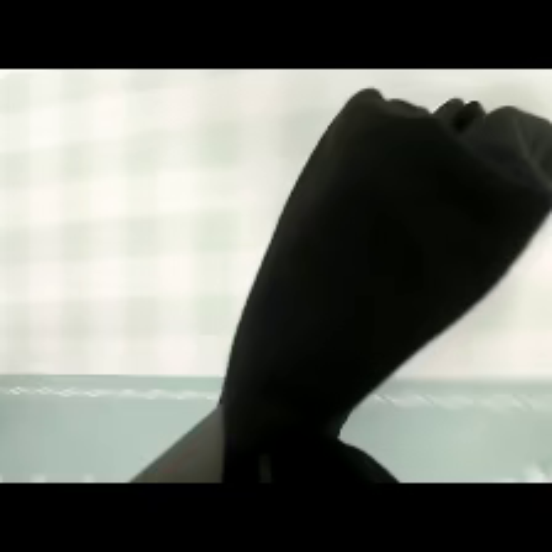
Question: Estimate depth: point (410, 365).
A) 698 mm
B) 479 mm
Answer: B

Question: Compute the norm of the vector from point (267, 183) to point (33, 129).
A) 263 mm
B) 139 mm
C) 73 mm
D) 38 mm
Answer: A

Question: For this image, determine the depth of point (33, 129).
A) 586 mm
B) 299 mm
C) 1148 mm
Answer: A

